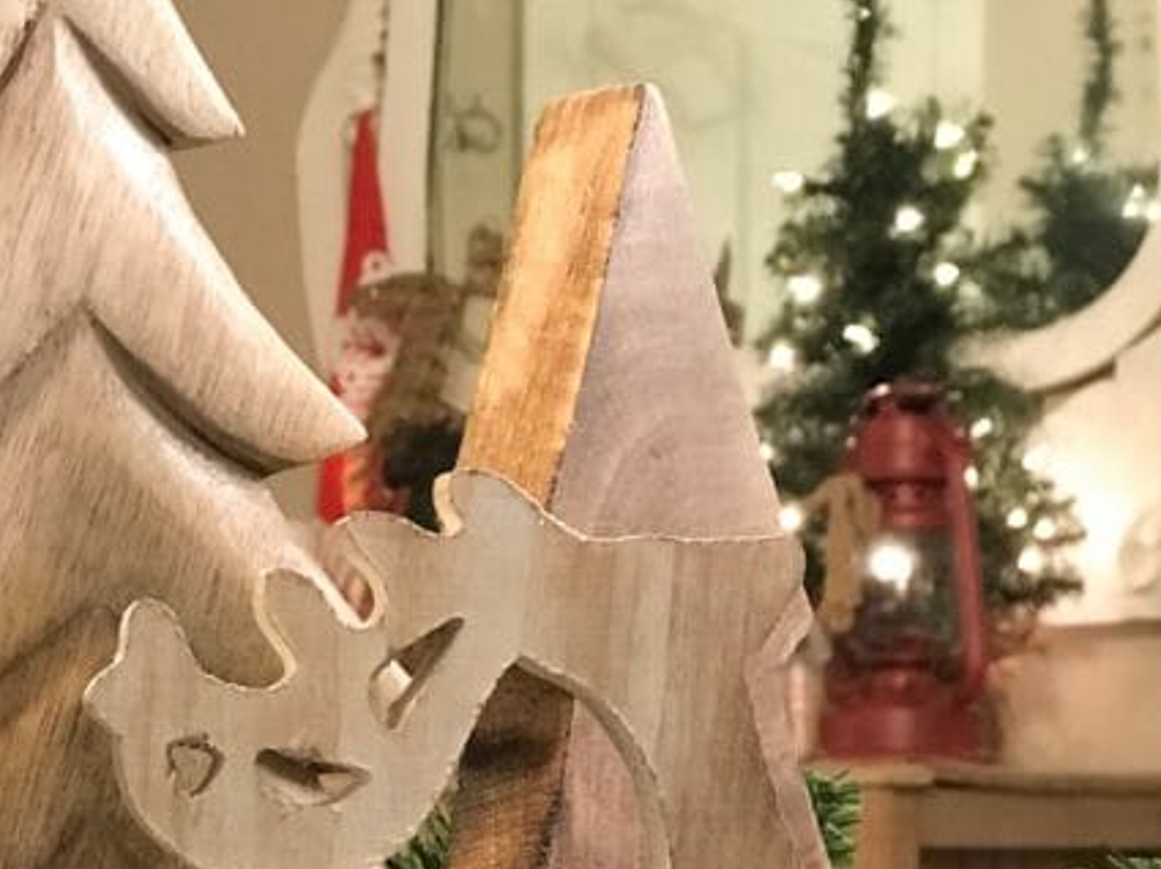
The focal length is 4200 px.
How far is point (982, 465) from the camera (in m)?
3.005
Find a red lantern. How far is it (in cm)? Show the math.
Position in the image: (911, 594)
Edges: (908, 755), (916, 381)
Apparent size = √((916 − 908)² + (755 − 381)²) = 374 px
Real size ≈ 25.7 cm
Depth = focal length × real size ÷ apparent size = 4200 × 25.7 ÷ 374 = 288.6 cm
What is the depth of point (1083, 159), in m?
2.958
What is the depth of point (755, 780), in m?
0.852
